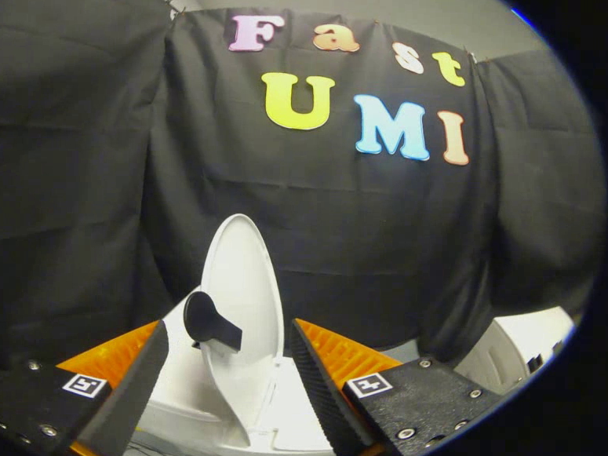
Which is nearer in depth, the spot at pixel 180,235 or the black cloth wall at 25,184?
black cloth wall at 25,184
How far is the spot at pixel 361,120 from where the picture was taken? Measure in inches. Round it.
41
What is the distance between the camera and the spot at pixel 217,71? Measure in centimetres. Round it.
91
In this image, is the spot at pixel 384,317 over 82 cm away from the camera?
Yep
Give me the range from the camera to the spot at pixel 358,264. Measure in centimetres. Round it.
111
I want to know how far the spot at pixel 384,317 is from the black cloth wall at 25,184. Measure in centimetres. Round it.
156
